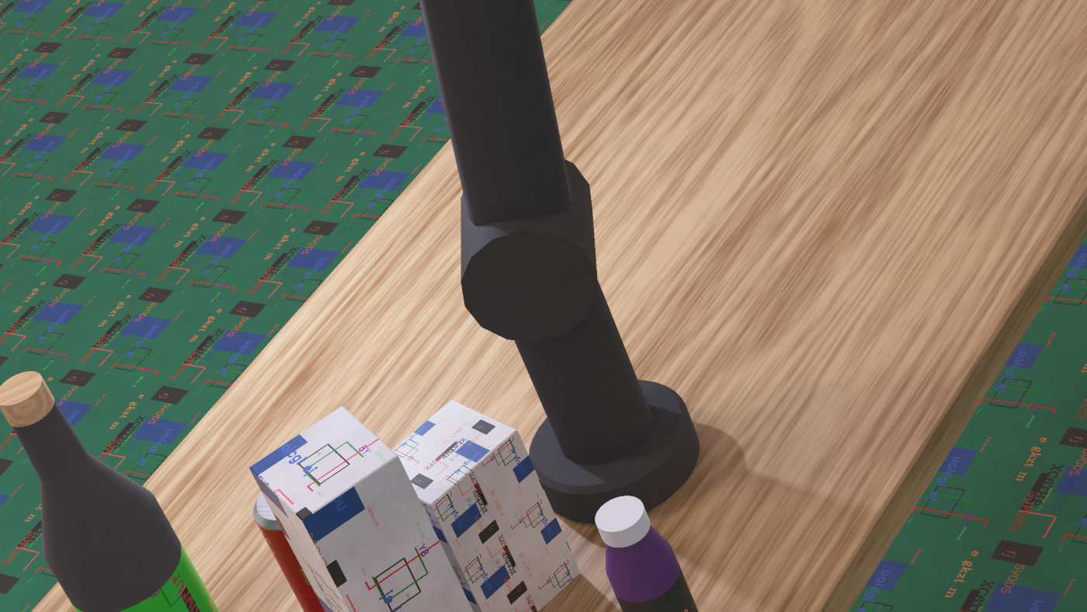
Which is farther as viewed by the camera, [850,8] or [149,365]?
[149,365]

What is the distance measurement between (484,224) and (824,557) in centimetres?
29.8

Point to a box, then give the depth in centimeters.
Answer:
(487, 510), 161.4 centimeters

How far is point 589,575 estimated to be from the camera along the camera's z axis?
1.681 metres

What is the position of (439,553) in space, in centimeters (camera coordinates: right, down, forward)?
(-6.3, 14.9, 155.6)

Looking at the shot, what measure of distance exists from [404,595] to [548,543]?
13.6cm

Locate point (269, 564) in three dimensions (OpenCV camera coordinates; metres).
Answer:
(-0.191, 0.180, 1.798)

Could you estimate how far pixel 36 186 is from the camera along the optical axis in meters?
3.658

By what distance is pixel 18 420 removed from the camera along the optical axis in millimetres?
1505

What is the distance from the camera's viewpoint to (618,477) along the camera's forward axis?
1.693 m

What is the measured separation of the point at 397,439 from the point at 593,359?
251 millimetres

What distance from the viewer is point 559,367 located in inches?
65.35

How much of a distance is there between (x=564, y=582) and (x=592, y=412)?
112mm

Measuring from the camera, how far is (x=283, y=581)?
70.02 inches

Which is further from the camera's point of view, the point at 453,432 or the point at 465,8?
the point at 453,432

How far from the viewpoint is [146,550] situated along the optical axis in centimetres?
155.5

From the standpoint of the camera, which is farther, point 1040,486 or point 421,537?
point 1040,486

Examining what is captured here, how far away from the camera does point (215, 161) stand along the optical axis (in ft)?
11.629
